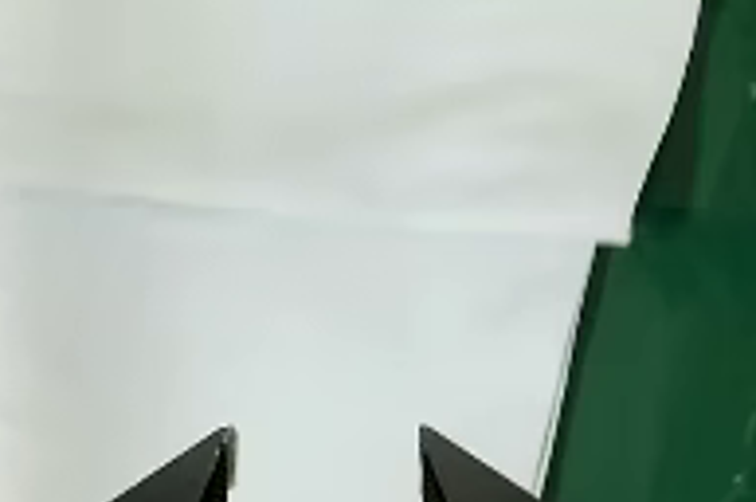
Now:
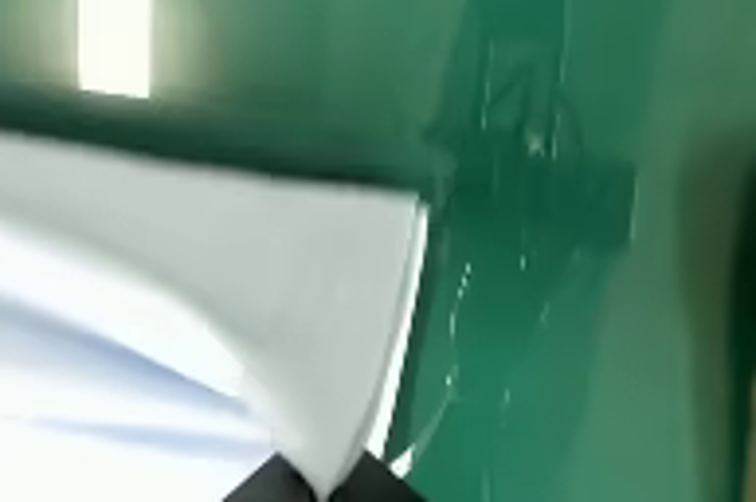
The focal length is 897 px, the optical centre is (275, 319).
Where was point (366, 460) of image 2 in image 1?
on the gripper
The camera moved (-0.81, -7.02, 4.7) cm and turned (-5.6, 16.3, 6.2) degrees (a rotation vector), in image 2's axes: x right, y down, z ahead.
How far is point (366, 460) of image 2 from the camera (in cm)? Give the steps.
Match in image 1: it moves with the camera, so can't triangulate
Depth ≈ 15.0 cm
